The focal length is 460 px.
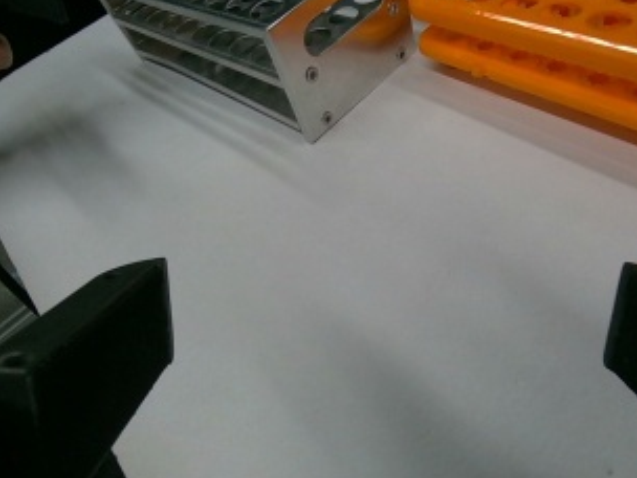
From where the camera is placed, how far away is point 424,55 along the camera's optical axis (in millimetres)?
272

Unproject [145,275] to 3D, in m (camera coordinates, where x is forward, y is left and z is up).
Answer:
(0.084, 0.031, -0.007)

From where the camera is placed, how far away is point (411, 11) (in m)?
0.26

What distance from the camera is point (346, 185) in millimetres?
248

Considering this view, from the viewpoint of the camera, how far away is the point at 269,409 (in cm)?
18.6

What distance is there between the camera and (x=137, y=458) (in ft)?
0.63

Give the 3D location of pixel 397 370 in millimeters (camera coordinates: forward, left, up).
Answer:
(178, -31, -52)

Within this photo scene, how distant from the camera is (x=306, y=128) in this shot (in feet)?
0.88

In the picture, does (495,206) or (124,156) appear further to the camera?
(124,156)

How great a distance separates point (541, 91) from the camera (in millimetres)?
219

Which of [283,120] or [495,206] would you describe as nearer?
[495,206]

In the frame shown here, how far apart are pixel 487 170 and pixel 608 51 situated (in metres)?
0.07

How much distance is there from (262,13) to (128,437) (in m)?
0.21

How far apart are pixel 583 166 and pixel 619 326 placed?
14.7 centimetres

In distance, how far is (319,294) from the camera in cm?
21.2

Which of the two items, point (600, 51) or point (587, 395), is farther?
point (600, 51)

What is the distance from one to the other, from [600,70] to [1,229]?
14.71 inches
